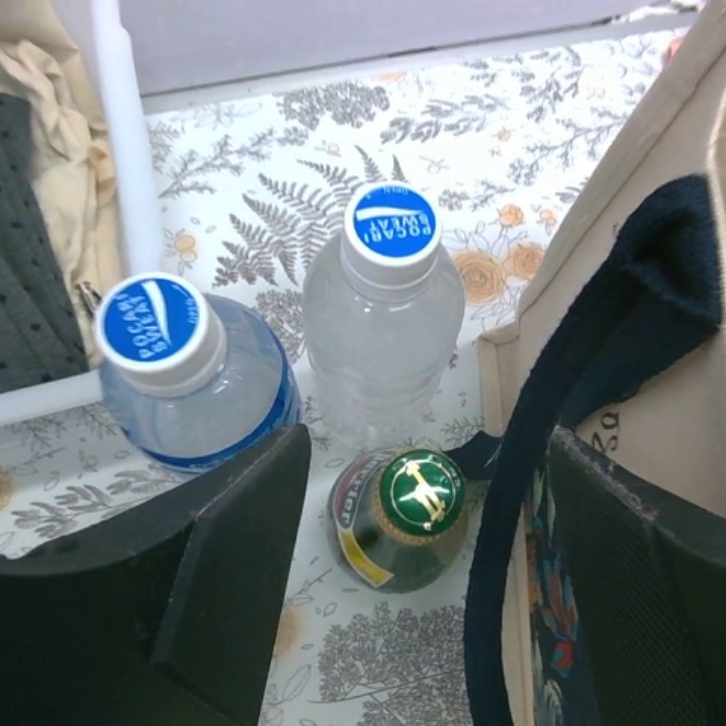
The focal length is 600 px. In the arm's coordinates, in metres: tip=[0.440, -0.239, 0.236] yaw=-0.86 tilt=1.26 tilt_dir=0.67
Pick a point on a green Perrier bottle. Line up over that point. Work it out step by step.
Green Perrier bottle: at (400, 522)
Spot straight below the gripper: (412, 462)
Offset right in the image ≈ -0.002 m
Offset up in the image ≈ -0.016 m
Image right, in the arm's axes = (cos(yaw), sin(yaw)) = (cos(-0.86), sin(-0.86)) = (0.652, -0.758)
Image up, in the arm's axes = (-sin(yaw), cos(yaw)) = (0.758, 0.652)
Move = offset right × image right + offset up × image up = -0.002 × (0.652, -0.758) + (-0.016) × (0.758, 0.652) = (-0.013, -0.009) m
Goal = tip + move = (0.440, -0.239) + (-0.013, -0.009) = (0.427, -0.248) m
Length of the move = √((-0.013)² + (-0.009)²) = 0.016 m
Lined up before the move (within 0.02 m)? 0.016 < 0.02, so yes
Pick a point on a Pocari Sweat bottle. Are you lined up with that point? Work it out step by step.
Pocari Sweat bottle: at (194, 374)
Spot straight below the gripper: (412, 462)
Offset right in the image ≈ -0.063 m
Offset up in the image ≈ 0.021 m
Image right, in the arm's axes = (cos(yaw), sin(yaw)) = (cos(-0.86), sin(-0.86)) = (0.652, -0.758)
Image up, in the arm's axes = (-sin(yaw), cos(yaw)) = (0.758, 0.652)
Move = offset right × image right + offset up × image up = -0.063 × (0.652, -0.758) + 0.021 × (0.758, 0.652) = (-0.025, 0.061) m
Goal = tip + move = (0.440, -0.239) + (-0.025, 0.061) = (0.415, -0.178) m
Length of the move = √((-0.025)² + 0.061²) = 0.066 m
Lined up (within 0.02 m)? 0.066 ≥ 0.02, so no
